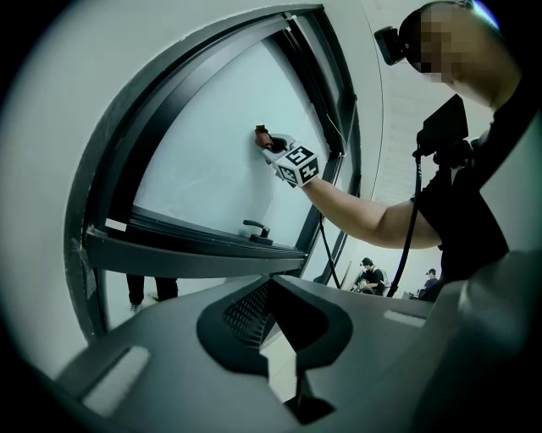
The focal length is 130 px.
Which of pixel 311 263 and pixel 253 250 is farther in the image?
pixel 311 263

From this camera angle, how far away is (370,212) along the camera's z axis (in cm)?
26.9

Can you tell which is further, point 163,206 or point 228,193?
point 228,193

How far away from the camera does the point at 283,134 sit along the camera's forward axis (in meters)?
0.336

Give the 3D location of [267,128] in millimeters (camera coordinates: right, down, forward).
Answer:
(-15, -299, 393)

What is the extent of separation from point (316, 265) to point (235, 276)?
129.4cm

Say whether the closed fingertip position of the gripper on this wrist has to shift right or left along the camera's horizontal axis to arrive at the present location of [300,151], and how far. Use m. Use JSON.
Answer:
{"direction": "right", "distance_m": 0.058}

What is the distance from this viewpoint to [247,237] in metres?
0.458

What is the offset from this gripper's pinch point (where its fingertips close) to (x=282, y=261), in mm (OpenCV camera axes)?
(43, 167, 462)

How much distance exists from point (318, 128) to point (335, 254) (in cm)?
208.7

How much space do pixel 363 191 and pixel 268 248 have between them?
329.5cm

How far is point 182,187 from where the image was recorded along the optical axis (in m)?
0.267

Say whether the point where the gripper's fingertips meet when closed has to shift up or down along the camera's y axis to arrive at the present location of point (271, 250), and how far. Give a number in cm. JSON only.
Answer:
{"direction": "down", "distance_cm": 8.7}

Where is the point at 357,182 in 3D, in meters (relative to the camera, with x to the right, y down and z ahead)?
(1.737, -0.651, 2.256)

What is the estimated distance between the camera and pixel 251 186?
16.51 inches

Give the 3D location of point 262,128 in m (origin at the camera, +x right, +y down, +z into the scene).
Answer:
(-0.024, -0.241, 0.321)

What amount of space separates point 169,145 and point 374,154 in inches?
97.14

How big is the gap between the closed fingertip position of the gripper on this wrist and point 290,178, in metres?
0.251

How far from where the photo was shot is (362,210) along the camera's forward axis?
0.278 metres

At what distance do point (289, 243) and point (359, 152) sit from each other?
197.9cm

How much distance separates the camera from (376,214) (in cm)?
26.4

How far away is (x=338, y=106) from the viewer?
876mm

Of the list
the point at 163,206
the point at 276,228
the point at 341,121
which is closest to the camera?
the point at 163,206

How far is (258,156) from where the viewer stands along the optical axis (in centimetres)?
40.6

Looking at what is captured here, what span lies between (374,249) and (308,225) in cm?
323.9

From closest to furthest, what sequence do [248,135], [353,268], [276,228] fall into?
1. [248,135]
2. [276,228]
3. [353,268]

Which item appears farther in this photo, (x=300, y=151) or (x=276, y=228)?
(x=276, y=228)
